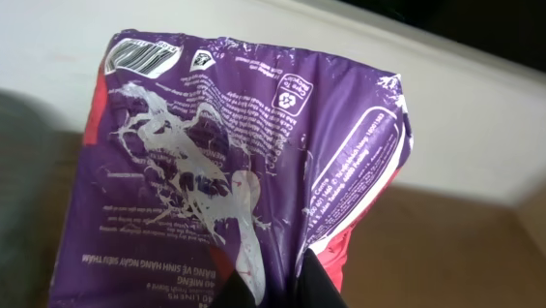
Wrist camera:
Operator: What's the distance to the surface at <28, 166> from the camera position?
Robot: roughly 523 millimeters
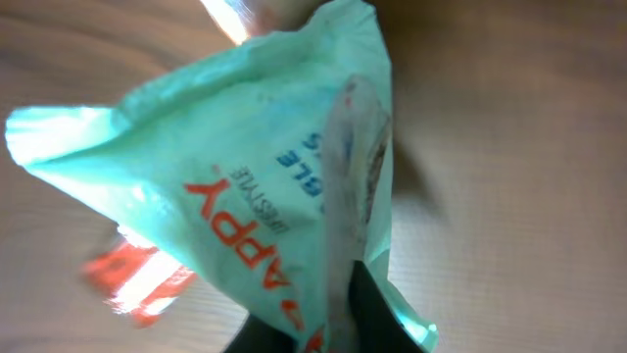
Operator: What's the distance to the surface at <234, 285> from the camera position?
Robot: roughly 72 millimeters
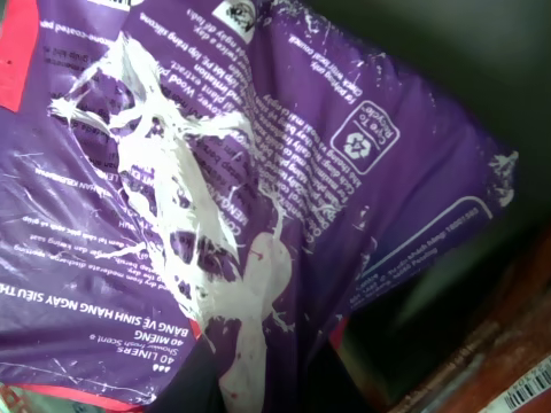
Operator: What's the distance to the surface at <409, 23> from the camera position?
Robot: roughly 120 millimeters
